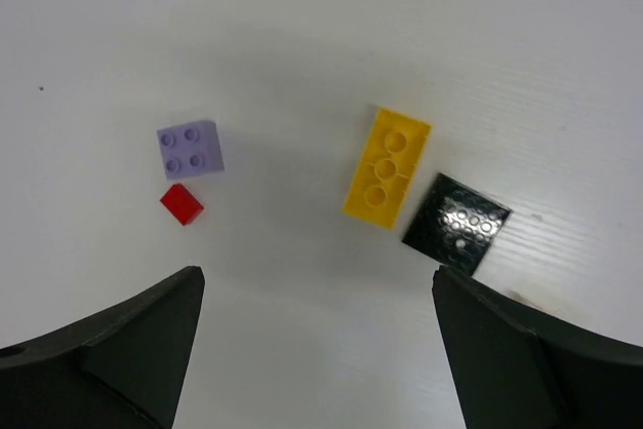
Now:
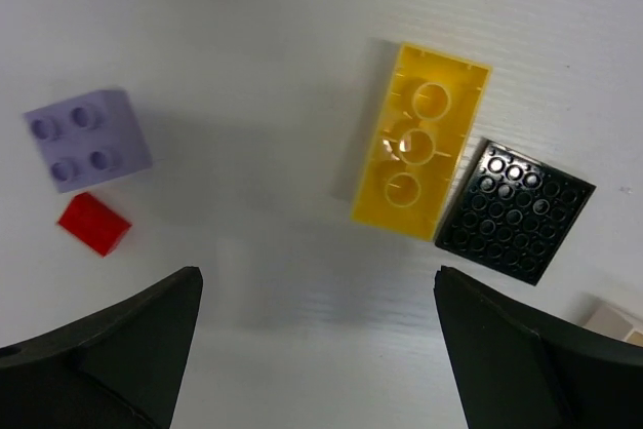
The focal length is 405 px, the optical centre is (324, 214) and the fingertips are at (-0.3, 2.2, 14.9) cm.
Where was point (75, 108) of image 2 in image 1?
[187, 129]
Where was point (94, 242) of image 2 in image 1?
[180, 216]
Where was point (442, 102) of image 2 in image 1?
[403, 143]
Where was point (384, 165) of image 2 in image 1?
[365, 179]
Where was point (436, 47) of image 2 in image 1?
[399, 110]
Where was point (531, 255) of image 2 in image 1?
[468, 255]
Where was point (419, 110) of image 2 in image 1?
[389, 147]
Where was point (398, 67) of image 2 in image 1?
[377, 120]
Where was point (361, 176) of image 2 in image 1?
[350, 185]
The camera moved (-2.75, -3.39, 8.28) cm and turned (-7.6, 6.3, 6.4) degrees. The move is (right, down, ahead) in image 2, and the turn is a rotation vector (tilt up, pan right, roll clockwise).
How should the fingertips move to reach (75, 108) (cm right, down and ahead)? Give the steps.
In image 1: (187, 129)
Lens distortion: small
Without the rotation = (187, 129) rotated by (7.6, -6.3, -6.4) degrees = (116, 86)
Disparity in x = 116 - 75 = 41 px
Pixels from centre = 116 - 324 = -208 px
Depth = (focal length * move right - pixels from centre * move ahead) / disparity = (405 * (-2.75) - (-208) * 8.28) / 41 = (-1113.75 - (-1722.24)) / 41 = 608.49 / 41 = 14.8 cm
Right of the camera: about -9.2 cm
Down from the camera: about -4.0 cm
Offset = (right, down, depth) - fingertips = (-9.2, -4.0, 14.8) - (-0.3, 2.2, 14.9) = (-8.9, -6.2, -0.1) cm
Between the fingers? no
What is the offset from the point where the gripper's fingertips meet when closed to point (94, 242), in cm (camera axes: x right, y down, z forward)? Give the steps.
In image 1: (180, 216)
Lens distortion: small
Without the rotation = (180, 216) rotated by (7.6, -6.3, -6.4) degrees = (125, 180)
Disparity in y = 180 - 242 = -62 px
Pixels from centre = 180 - 214 = -34 px
Depth = (focal length * move down - pixels from centre * move ahead) / disparity = (405 * (-3.39) - (-34) * 8.28) / (-62) = (-1372.95 - (-281.52)) / (-62) = -1091.43 / (-62) = 17.6 cm
Right of the camera = (x - centre x) * depth / focal length = (94 - 324) * 17.6 / 405 = -10.0 cm
Down from the camera = (y - centre y) * depth / focal length = (242 - 214) * 17.6 / 405 = 1.2 cm
Offset = (right, down, depth) - fingertips = (-10.0, 1.2, 17.6) - (-0.3, 2.2, 14.9) = (-9.7, -1.0, 2.7) cm
Between the fingers? no
